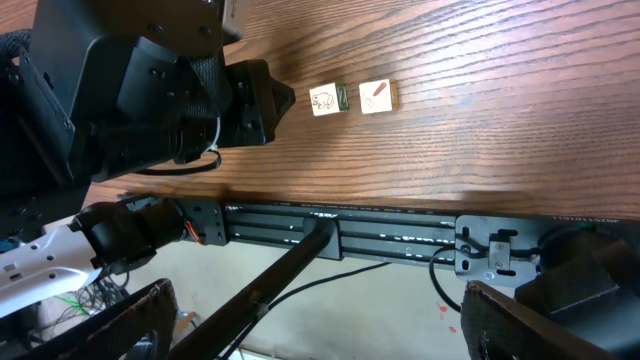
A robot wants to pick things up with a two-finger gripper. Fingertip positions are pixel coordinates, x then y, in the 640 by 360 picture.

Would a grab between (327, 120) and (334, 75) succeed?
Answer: Yes

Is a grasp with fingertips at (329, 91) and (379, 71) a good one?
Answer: No

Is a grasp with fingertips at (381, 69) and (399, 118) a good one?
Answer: Yes

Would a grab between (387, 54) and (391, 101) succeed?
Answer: No

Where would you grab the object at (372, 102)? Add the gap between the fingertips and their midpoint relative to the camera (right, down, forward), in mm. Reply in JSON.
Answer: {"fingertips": [[358, 101], [408, 91]], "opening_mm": 52, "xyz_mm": [68, -85, 335]}

